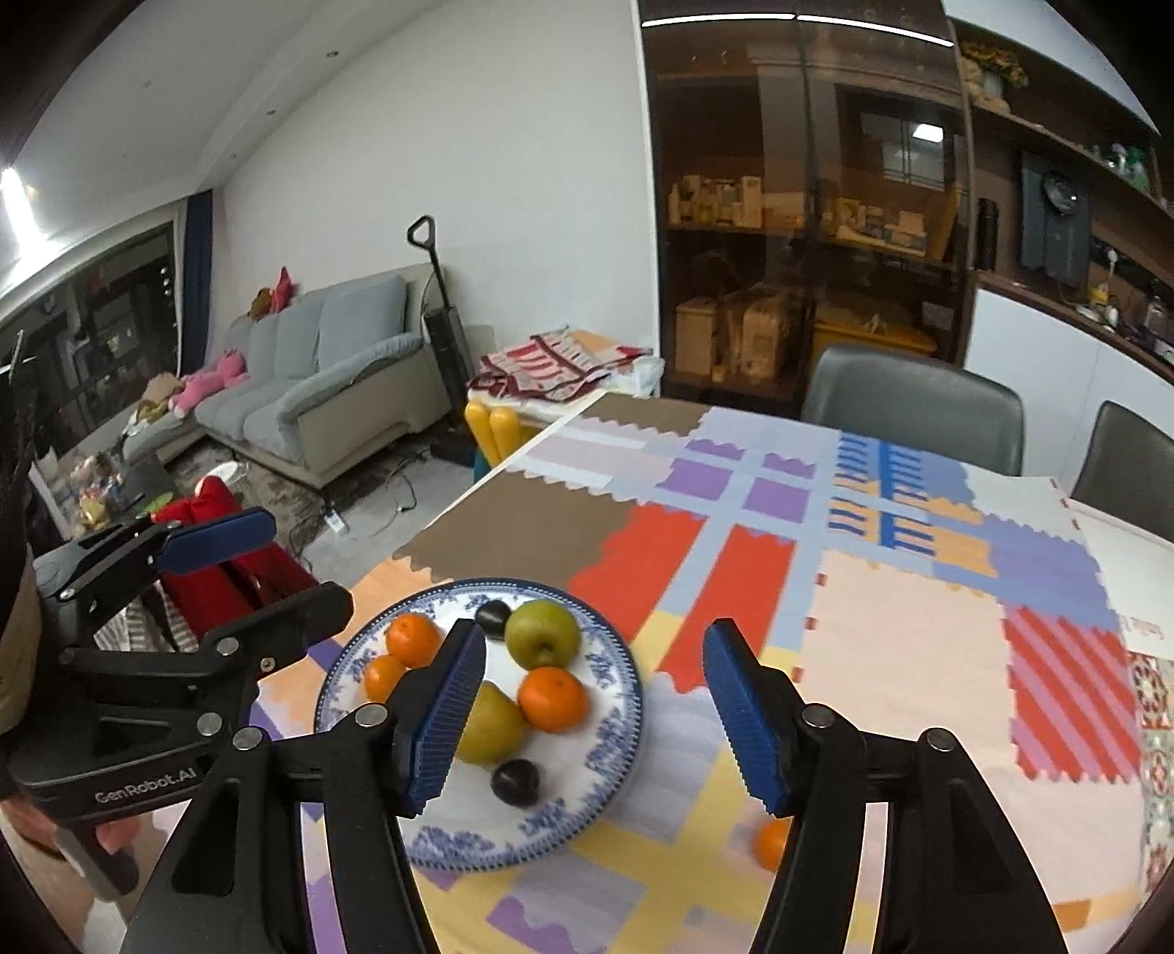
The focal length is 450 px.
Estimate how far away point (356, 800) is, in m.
0.053
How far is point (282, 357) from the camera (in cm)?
237.2
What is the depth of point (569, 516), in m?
0.428
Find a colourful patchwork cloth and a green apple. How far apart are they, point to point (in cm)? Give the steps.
Colourful patchwork cloth: pixel (919, 591), depth ≈ 30.6 cm
Green apple: pixel (544, 634), depth ≈ 26.3 cm
Offset across the image ≈ 30.4 cm
Depth offset = 30.6 − 26.3 = 4.3 cm
Total distance = √(offset across the image² + depth offset²) = √(30.4² + 4.3²) = 30.7 cm
